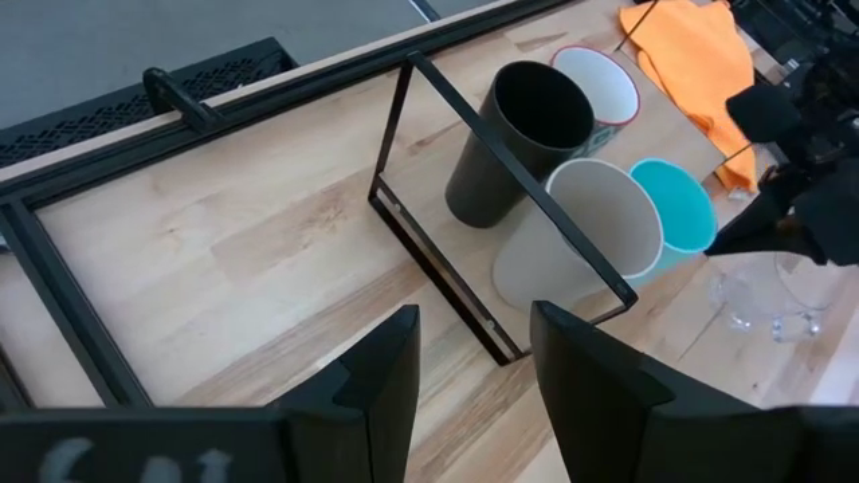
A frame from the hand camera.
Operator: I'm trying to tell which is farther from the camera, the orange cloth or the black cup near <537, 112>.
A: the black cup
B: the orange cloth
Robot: B: the orange cloth
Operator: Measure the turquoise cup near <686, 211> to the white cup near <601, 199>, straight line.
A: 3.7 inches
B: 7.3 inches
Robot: A: 3.7 inches
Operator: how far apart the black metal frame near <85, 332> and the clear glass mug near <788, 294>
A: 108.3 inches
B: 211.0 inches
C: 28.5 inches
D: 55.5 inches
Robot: C: 28.5 inches
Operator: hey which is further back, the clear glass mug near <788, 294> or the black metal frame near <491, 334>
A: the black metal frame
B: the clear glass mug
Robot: B: the clear glass mug
